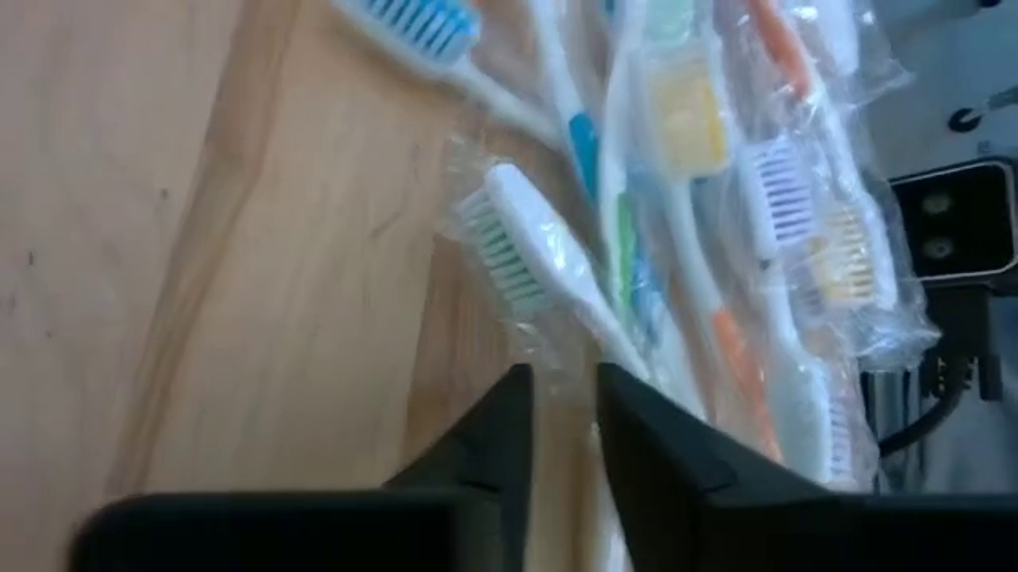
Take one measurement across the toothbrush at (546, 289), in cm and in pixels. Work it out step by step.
Actual span ≈ 2.0 cm
Edges: (512, 312), (589, 261)
Span in the image = √((589 − 512)² + (312 − 261)²) = 92 px
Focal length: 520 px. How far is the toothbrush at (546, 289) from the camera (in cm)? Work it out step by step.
Distance from the camera = focal length × actual span / span in the image = 520 × 2.0 / 92 = 11.3 cm
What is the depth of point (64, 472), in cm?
7.7
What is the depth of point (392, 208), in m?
0.110
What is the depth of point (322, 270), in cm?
10.1
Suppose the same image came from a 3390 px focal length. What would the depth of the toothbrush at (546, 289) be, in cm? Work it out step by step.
Distance from the camera = focal length × actual span / span in the image = 3390 × 2.0 / 92 = 73.7 cm
